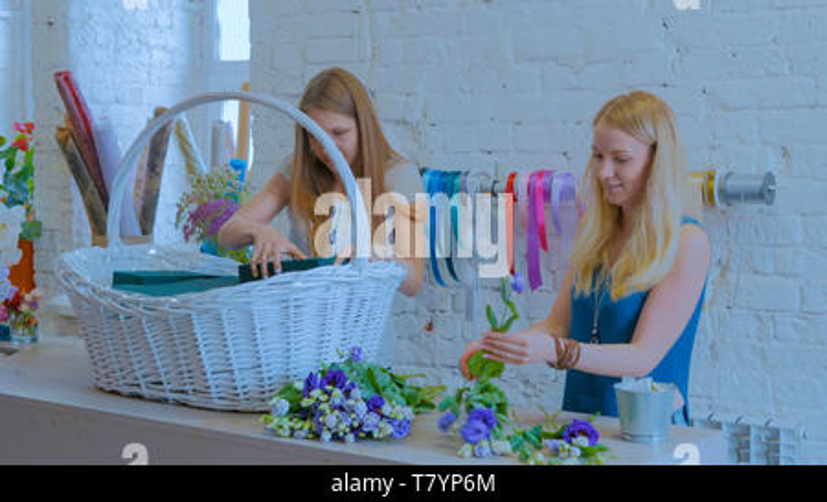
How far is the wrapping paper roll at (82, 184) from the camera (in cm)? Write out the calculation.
Opposite edges: (61, 125), (103, 241)
Physical size ≈ 40.2 cm
Size in pixels = sqrt((103 - 61)^2 + (241 - 125)^2) = 123 px
Focal length ≈ 970 px
Distance = focal length * physical size / size in pixels = 970 * 40.2 / 123 = 317.0 cm
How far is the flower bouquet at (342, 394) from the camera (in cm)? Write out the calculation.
Opposite edges: (272, 397), (435, 406)
Physical size ≈ 23.9 cm
Size in pixels = sqrt((435 - 272)^2 + (406 - 397)^2) = 163 px
Distance = focal length * physical size / size in pixels = 970 * 23.9 / 163 = 142.2 cm
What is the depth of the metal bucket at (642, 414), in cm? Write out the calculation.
Opposite edges: (617, 409), (677, 409)
Physical size ≈ 8.5 cm
Size in pixels = 677 - 617 = 60 px
Distance = focal length * physical size / size in pixels = 970 * 8.5 / 60 = 137.4 cm
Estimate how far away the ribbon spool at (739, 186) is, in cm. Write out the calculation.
Opposite edges: (691, 182), (776, 182)
Physical size ≈ 18.3 cm
Size in pixels = 776 - 691 = 85 px
Distance = focal length * physical size / size in pixels = 970 * 18.3 / 85 = 208.8 cm
